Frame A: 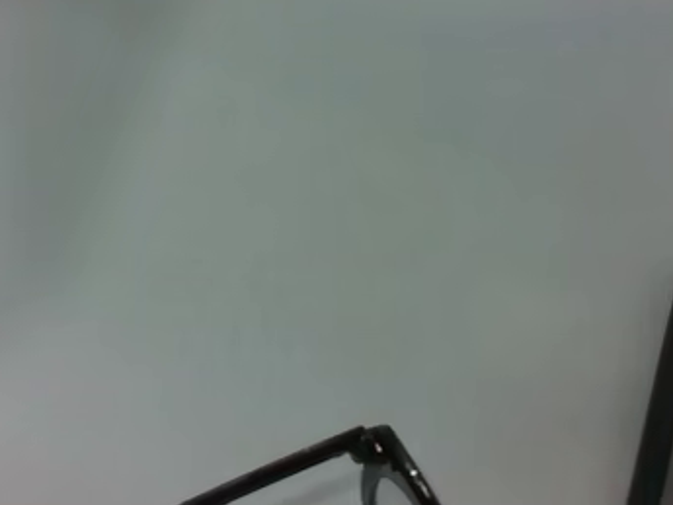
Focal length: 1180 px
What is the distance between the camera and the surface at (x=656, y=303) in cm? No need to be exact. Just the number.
31
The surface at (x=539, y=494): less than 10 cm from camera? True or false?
false
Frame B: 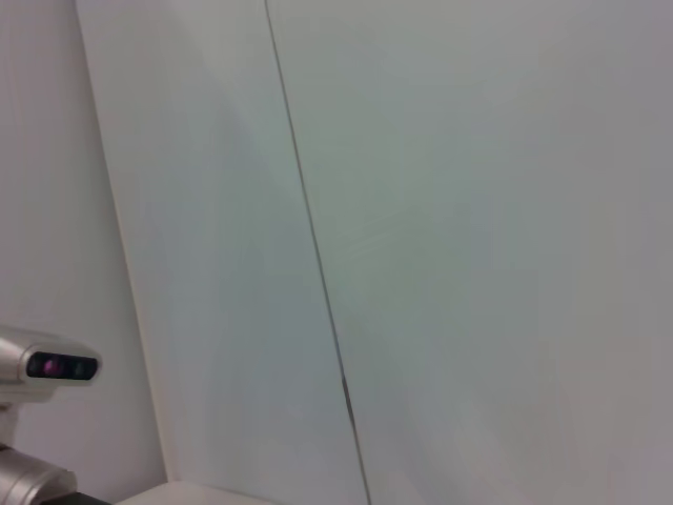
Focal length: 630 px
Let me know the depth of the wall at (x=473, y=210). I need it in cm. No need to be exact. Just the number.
45
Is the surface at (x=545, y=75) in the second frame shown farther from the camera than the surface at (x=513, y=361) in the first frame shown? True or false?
true
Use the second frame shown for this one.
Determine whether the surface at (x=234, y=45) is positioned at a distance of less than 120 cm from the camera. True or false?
true
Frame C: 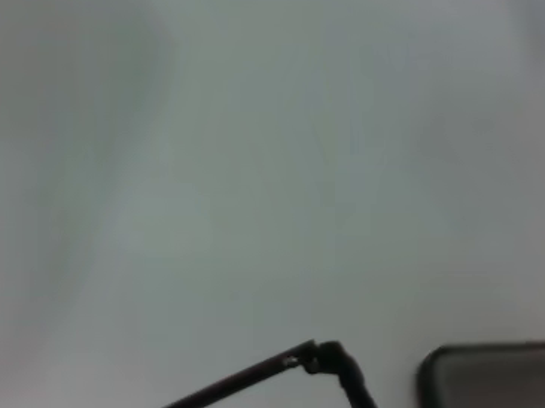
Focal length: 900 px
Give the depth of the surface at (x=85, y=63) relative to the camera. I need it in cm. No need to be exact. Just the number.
33
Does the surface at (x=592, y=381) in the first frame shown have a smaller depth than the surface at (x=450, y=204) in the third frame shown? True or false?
true
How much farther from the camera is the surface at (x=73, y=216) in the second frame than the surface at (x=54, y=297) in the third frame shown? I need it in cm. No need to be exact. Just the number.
54
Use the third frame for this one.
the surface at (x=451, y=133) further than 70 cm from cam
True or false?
false
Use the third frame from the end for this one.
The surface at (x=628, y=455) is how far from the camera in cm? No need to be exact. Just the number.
30
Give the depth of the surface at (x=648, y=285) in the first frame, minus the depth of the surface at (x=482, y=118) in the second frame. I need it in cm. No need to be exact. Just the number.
-12
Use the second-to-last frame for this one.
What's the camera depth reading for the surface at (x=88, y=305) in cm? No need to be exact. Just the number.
83
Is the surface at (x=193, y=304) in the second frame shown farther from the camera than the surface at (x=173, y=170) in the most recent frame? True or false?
true
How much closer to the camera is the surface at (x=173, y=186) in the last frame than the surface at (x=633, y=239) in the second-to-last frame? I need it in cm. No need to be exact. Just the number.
6
